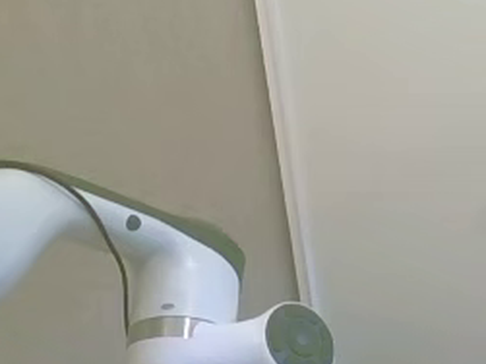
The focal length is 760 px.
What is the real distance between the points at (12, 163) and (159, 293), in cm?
16.0
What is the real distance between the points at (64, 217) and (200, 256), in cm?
13.4
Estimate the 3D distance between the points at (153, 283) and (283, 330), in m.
0.125
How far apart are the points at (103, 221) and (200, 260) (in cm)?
9.4
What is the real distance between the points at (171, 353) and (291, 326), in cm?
10.2
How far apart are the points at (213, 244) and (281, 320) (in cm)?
10.4
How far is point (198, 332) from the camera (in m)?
0.640
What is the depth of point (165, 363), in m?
0.627
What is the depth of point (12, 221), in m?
0.515
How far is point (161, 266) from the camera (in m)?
0.670
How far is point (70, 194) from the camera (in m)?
0.584
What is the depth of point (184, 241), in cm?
67.4
